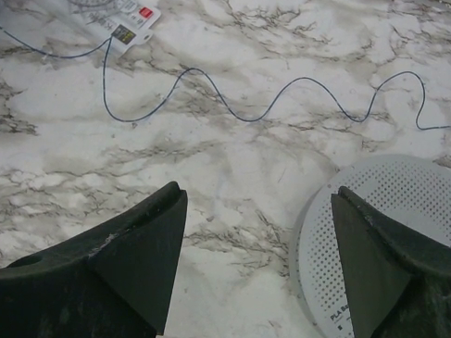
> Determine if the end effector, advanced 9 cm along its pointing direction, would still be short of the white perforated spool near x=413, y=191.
Yes
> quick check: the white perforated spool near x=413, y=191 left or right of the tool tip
right
